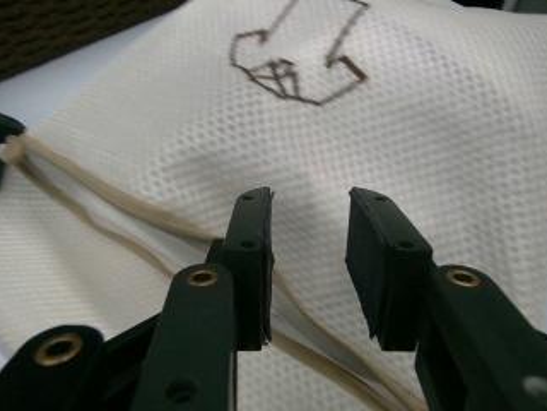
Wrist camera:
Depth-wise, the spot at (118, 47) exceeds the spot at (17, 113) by 7.5 cm.
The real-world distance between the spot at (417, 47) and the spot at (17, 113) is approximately 31.0 cm.
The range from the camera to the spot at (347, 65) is 14.1 cm.
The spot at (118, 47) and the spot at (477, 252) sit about 38.2 cm from each other.
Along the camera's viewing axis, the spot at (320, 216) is 12.2 cm out.
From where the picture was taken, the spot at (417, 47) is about 12.6 cm away.
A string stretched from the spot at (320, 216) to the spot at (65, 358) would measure 8.3 cm.
